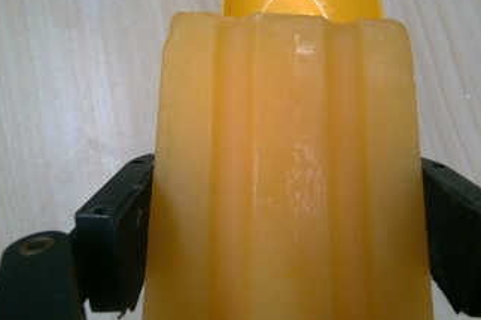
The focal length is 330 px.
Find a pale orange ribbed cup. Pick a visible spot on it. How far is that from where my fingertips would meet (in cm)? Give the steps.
Where the fingertips would meet: pixel (275, 166), depth ≈ 11.2 cm
Pale orange ribbed cup: pixel (283, 177), depth ≈ 7.6 cm
Forward = object depth - fingertip depth = 7.6 - 11.2 = -3.6 cm
Right of the fingertips ≈ -0.1 cm
Down from the fingertips ≈ 0.1 cm
Distance = sqrt(forward^2 + right^2 + down^2) = sqrt((-3.6)^2 + (-0.1)^2 + 0.1^2) = 3.6 cm
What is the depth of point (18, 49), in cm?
20.0
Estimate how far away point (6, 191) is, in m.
0.18
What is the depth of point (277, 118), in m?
0.08
